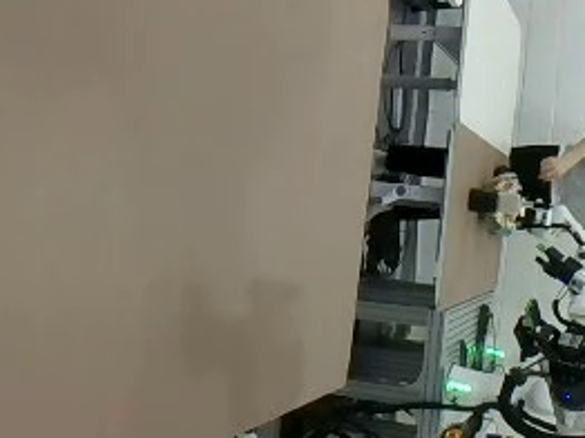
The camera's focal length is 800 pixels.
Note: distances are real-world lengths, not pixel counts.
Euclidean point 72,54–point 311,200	47.1 centimeters
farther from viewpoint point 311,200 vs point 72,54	Point 311,200
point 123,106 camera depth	60.8 centimeters
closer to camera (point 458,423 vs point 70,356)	Point 70,356
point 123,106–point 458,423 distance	258.0 centimeters
